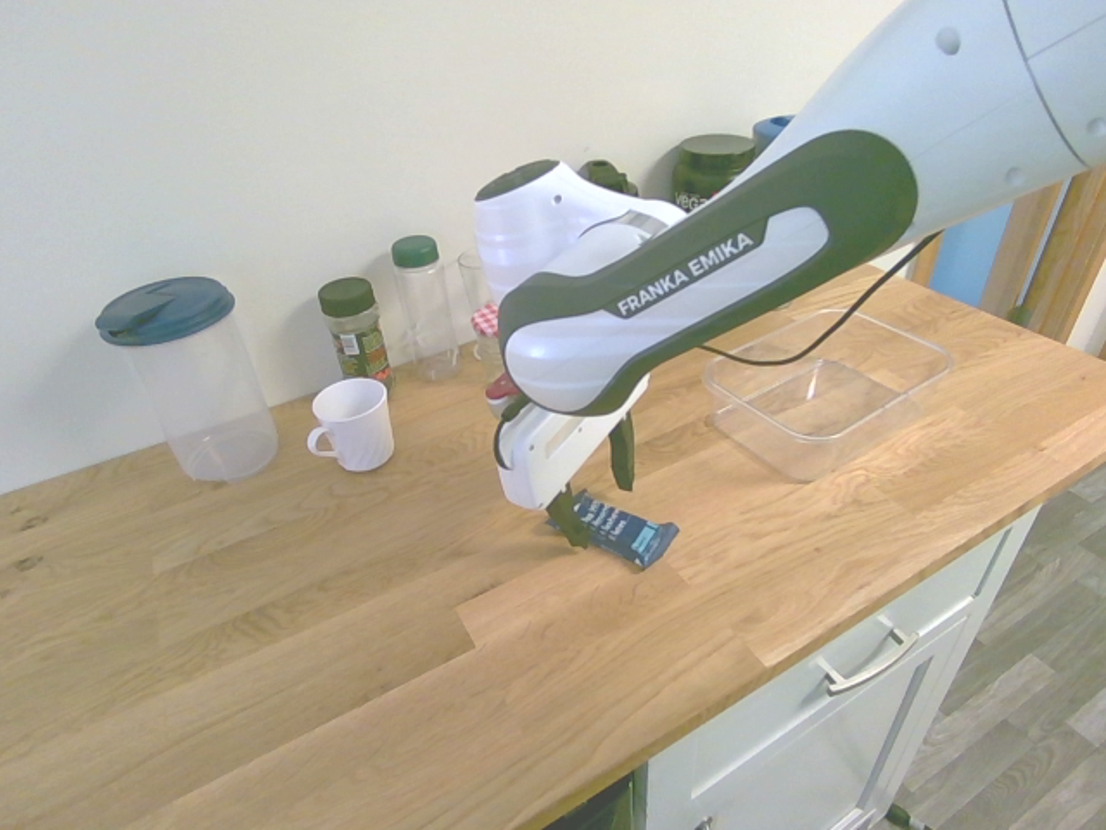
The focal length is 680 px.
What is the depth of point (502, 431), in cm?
53.8
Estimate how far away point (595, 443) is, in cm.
61.7
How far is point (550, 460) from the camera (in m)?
0.568
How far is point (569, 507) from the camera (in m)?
0.617
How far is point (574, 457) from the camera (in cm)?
59.5
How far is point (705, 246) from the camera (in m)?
0.330
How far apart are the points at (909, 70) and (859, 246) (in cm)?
7.2
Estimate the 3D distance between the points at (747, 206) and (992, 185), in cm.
10.2
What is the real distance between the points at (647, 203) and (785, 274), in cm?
17.5
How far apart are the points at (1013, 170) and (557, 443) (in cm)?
36.8
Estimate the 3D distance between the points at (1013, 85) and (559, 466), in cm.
39.7
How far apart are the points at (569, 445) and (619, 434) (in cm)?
9.7
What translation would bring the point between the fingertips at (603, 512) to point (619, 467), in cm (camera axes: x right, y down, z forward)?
1.7, -4.5, 0.8
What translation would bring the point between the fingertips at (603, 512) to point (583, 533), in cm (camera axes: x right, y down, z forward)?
-2.3, 1.3, -4.6
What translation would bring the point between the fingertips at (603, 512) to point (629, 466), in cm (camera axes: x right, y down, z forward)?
2.6, -4.7, 0.1
